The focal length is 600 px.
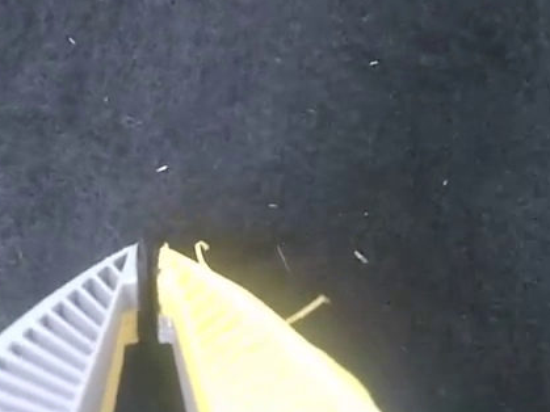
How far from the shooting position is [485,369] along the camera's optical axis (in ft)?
0.468

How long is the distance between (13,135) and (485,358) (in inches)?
4.57

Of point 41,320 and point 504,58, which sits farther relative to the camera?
point 504,58

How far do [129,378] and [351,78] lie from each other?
82mm

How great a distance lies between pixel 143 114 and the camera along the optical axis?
0.130 metres

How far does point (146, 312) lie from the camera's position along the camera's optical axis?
12.4 centimetres

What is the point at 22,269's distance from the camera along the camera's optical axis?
125mm

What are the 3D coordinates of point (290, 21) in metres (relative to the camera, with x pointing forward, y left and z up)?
(0.136, -0.004, 0.042)

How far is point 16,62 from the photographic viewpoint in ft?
0.410

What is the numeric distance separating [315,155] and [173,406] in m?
0.063

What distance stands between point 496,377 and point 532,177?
46 millimetres

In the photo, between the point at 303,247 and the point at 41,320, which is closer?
the point at 41,320

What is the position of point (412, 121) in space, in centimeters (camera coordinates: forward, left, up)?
(14.0, -3.1, 1.9)

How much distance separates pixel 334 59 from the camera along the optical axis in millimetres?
137

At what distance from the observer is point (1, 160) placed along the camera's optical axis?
0.408 feet

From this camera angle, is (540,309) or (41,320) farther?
(540,309)

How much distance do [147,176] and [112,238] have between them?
0.016 metres

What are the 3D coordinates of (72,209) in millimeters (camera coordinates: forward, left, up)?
(127, 44, -1)

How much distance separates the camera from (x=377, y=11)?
0.139 meters

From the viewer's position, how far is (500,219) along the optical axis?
143 millimetres

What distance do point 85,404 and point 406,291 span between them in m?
0.078
